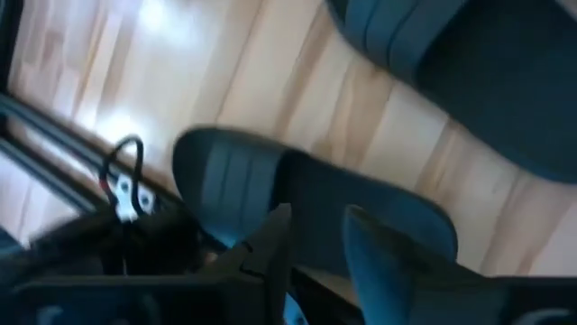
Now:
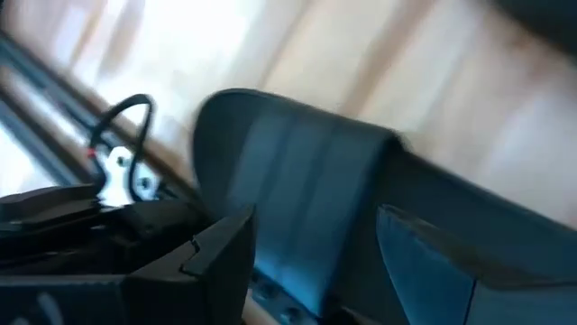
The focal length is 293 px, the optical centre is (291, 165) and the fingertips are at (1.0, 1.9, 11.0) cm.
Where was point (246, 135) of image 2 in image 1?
[208, 158]
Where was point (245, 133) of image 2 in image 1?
[207, 156]
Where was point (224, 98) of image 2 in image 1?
[190, 136]
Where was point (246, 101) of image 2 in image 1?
[205, 135]
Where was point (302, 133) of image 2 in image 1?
[237, 156]
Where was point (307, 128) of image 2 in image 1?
[239, 153]
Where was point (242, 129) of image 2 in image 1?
[204, 154]
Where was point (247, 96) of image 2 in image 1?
[205, 133]
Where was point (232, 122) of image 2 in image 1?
[197, 150]
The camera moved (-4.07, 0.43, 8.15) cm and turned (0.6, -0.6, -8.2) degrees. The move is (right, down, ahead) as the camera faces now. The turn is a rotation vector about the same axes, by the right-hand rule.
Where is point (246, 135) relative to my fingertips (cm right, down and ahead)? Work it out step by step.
Match in image 1: (208, 158)
Lens distortion: small
With the camera's turn undone = (208, 158) rotated by (-0.6, 0.6, 8.2) degrees = (213, 150)
Parallax in x = 213 - 246 = -33 px
Pixels from centre = 213 - 291 = -78 px
Depth = (focal length × move right - pixels from centre × move ahead) / parallax = (293 × (-4.07) - (-78) × 8.15) / (-33) = (-1192.51 - (-635.7)) / (-33) = -556.81 / (-33) = 16.9 cm
Right of the camera = (x - centre x) × depth / focal length = (246 - 291) × 16.9 / 293 = -2.6 cm
Down from the camera = (y - centre y) × depth / focal length = (135 - 165) × 16.9 / 293 = -1.7 cm
From the fingertips = (right, down, depth) - fingertips = (-2.6, -1.7, 16.9) - (1.0, 1.9, 11.0) = (-3.6, -3.6, 5.9) cm
If I closed now, would that point be between the fingertips? no
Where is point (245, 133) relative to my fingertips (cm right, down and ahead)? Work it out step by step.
Match in image 1: (207, 156)
Lens distortion: small
With the camera's turn undone = (207, 156) rotated by (-0.6, 0.6, 8.2) degrees = (212, 147)
Parallax in x = 212 - 245 = -33 px
Pixels from centre = 212 - 291 = -79 px
Depth = (focal length × move right - pixels from centre × move ahead) / parallax = (293 × (-4.07) - (-79) × 8.15) / (-33) = (-1192.51 - (-643.85)) / (-33) = -548.66 / (-33) = 16.6 cm
Right of the camera = (x - centre x) × depth / focal length = (245 - 291) × 16.6 / 293 = -2.6 cm
Down from the camera = (y - centre y) × depth / focal length = (133 - 165) × 16.6 / 293 = -1.8 cm
From the fingertips = (right, down, depth) - fingertips = (-2.6, -1.8, 16.6) - (1.0, 1.9, 11.0) = (-3.6, -3.7, 5.6) cm
If I closed now, would that point be between the fingertips? no
